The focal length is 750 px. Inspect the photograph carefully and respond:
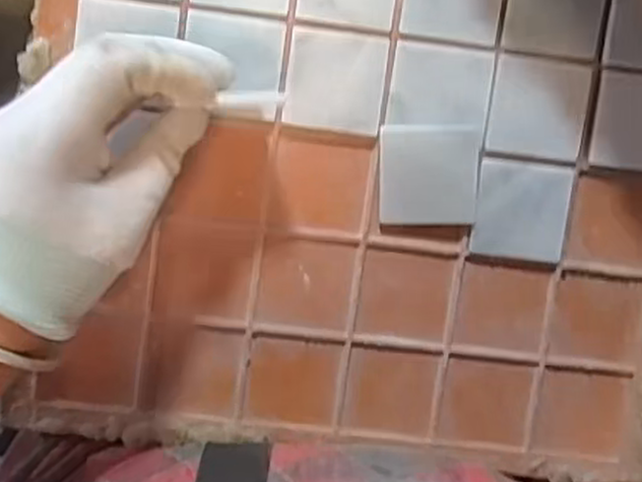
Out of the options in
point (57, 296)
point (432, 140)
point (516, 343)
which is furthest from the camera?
point (516, 343)

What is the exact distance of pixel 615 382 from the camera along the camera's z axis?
16.09 inches

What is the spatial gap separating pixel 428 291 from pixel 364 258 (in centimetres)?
3.8

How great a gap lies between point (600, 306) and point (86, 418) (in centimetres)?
27.0

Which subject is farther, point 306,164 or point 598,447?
point 598,447

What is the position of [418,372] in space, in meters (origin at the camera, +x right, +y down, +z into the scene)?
(0.050, 0.067, 0.399)

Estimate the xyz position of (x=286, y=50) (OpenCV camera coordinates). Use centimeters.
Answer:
(-1.7, -9.2, 35.5)

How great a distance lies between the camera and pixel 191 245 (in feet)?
1.22

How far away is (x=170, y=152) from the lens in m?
0.30

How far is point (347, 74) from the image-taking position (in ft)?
1.18

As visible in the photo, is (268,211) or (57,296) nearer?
(57,296)

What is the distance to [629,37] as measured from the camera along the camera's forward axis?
0.37 m

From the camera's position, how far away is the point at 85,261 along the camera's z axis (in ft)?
0.91

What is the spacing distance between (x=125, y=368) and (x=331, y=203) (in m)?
0.13

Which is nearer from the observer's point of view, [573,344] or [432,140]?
[432,140]

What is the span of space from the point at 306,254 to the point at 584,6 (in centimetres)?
18.5

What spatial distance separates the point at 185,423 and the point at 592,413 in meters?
0.21

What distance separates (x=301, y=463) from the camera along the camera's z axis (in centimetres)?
35.8

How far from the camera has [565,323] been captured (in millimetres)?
401

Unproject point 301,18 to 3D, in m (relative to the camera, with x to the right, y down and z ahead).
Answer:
(-0.009, -0.108, 0.353)

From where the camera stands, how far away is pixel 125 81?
26.6 cm

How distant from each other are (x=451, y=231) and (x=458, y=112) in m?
0.06

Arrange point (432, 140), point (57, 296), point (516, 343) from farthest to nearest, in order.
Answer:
point (516, 343), point (432, 140), point (57, 296)
